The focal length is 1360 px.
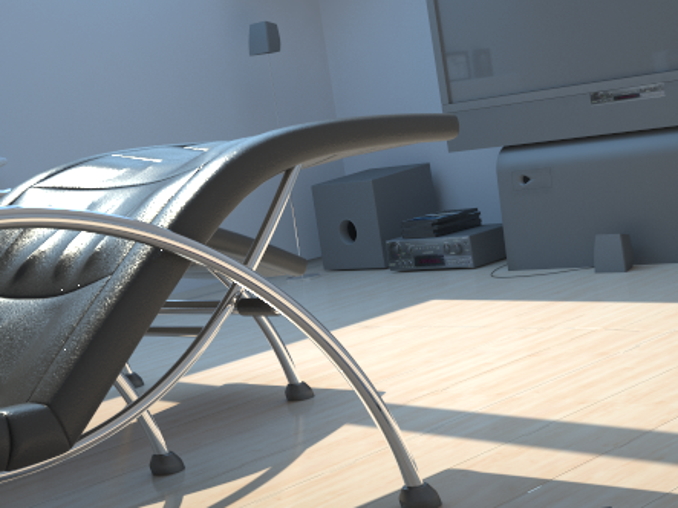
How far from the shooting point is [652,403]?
296 cm

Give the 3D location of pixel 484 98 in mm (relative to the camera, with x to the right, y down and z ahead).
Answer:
(582, -623, 5413)

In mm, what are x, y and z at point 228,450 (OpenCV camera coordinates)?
(-252, 449, 3126)

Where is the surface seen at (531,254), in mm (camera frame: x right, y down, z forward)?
(757, 2, 5329)

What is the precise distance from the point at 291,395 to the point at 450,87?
2289 mm

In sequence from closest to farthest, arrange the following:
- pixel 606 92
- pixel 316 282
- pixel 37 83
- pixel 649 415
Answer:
1. pixel 649 415
2. pixel 606 92
3. pixel 37 83
4. pixel 316 282

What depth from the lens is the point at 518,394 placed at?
324 cm

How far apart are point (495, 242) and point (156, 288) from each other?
148 inches

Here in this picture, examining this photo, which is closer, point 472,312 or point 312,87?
point 472,312

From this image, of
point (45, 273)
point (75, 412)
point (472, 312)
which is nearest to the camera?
point (75, 412)

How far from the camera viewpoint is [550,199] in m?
5.24

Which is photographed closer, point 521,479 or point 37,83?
point 521,479

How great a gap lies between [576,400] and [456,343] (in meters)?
0.95

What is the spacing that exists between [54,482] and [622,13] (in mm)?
2880

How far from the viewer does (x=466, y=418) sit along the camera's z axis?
121 inches

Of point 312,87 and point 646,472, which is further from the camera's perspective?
point 312,87

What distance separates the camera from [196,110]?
6.16 metres

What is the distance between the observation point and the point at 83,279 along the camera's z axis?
2237 mm

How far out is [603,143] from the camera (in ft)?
16.7

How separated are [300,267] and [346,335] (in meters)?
0.81

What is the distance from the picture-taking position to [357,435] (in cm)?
308

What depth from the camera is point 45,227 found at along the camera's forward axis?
1.94 metres

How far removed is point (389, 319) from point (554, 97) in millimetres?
1171
